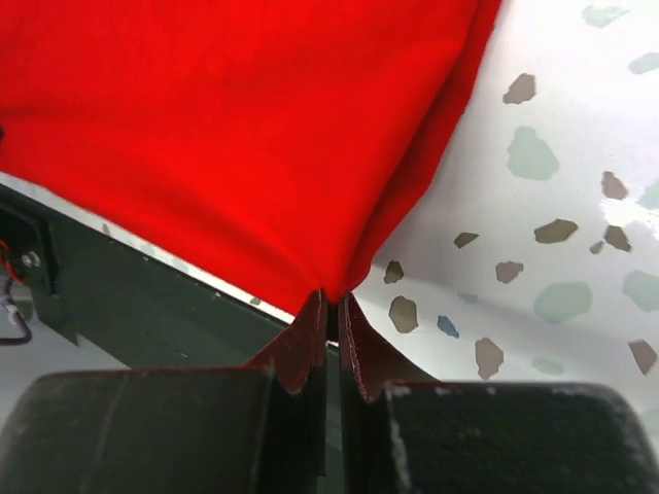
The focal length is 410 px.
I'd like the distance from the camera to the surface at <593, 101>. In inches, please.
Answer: Maybe 5.0 in.
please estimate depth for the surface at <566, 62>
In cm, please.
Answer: Its depth is about 12.7 cm.
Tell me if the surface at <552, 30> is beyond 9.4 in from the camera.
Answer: No
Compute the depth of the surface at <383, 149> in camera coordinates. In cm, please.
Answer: Depth: 15.3 cm.
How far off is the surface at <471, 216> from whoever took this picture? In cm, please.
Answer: Approximately 15.8 cm.
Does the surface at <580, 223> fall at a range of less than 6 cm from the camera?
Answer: No
